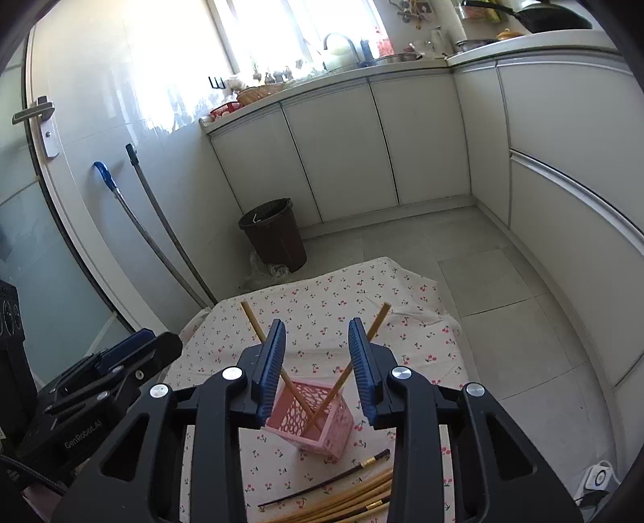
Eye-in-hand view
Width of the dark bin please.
21.3 cm
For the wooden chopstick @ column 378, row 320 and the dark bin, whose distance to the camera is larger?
the dark bin
